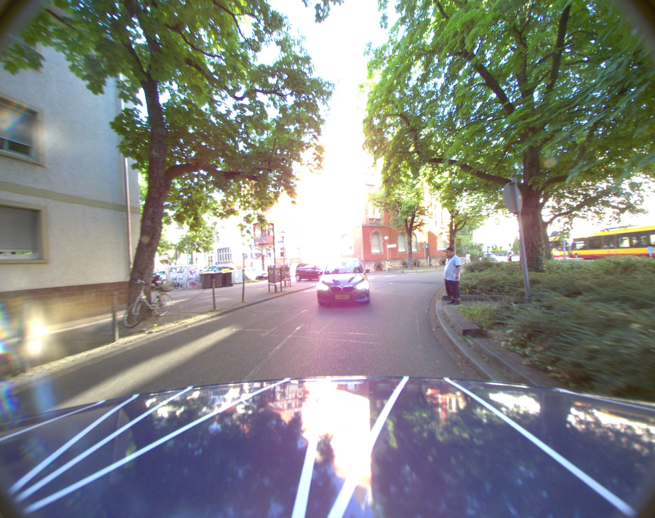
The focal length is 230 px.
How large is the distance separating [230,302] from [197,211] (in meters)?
4.41

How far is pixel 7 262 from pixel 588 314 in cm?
1303

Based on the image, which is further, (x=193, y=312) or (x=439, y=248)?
(x=439, y=248)

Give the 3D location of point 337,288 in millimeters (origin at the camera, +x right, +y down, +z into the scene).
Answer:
(270, 870, 7385)

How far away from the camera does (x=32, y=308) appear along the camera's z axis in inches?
268

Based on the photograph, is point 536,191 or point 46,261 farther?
point 536,191

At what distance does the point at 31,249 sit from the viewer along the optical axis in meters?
6.99

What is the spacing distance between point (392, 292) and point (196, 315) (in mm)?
8179

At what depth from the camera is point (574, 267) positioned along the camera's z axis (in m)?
9.96

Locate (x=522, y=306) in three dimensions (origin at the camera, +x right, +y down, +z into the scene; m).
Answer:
(3.50, 0.81, 4.14)

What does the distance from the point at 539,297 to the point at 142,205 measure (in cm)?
940

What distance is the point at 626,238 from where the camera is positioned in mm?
25541

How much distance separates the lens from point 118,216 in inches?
358

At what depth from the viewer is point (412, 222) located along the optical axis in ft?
82.3

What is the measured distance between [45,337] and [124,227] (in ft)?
15.9

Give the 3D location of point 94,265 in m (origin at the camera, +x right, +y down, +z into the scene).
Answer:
(-8.46, 0.16, 8.30)

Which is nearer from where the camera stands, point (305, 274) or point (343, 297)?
point (343, 297)

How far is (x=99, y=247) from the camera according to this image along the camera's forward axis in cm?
848

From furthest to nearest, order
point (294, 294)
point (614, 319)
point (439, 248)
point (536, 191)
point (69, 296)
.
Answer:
point (439, 248) → point (294, 294) → point (536, 191) → point (69, 296) → point (614, 319)

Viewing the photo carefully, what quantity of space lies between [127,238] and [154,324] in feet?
16.2

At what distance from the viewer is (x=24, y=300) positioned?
6.65 meters

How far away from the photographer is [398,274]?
2204 cm

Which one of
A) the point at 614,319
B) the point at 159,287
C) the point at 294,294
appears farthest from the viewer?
the point at 294,294
